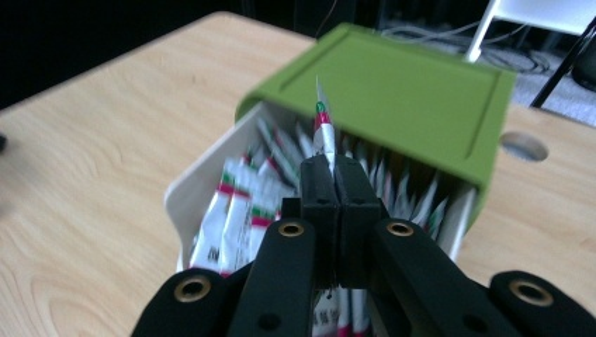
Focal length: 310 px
Which is the far one, the point at x=501, y=209 or the white box at x=204, y=184? The point at x=501, y=209 is further.
I want to know how far the point at x=54, y=90 is from the camera. [millimeters] It's roughly 416 mm from the lens.
Guess how far the point at x=492, y=226 is from the lens. [millimeters] I'd estimate 276 mm.
How far off is the point at x=54, y=90 from the white box at x=204, y=184 (millimeters)? I'd say 384 mm.
How far is the point at x=55, y=207 from where the picture was taken (millimeters)? It's about 287 mm away.
whats closer to the camera the point at x=532, y=267 or the point at x=401, y=28 It's the point at x=532, y=267.
what is distance of the point at x=533, y=238 to the camera
[millimeters] Somewhere near 269 mm.
